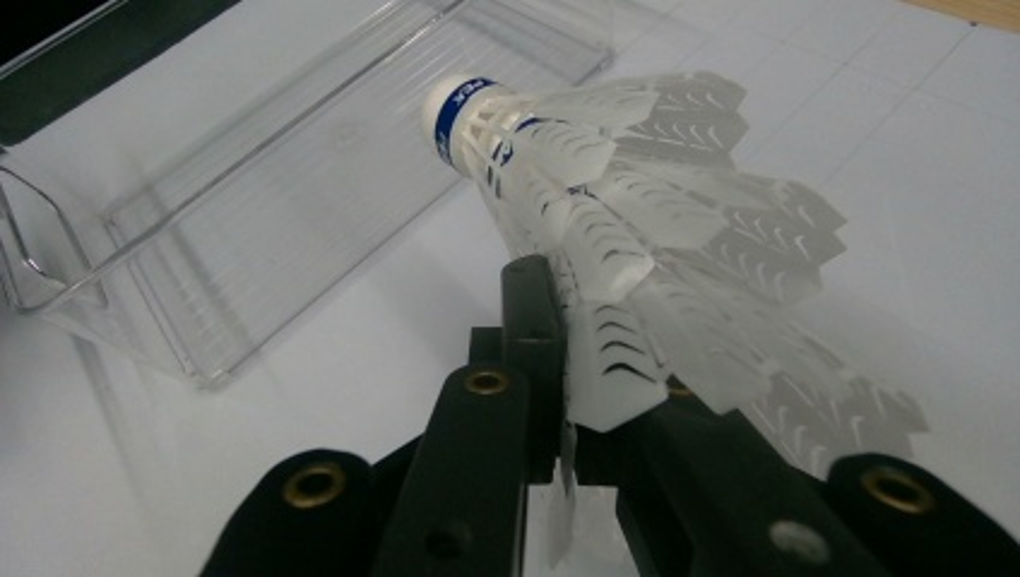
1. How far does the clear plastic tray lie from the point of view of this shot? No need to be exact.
Relative to the camera, the clear plastic tray sits at a depth of 275 mm.
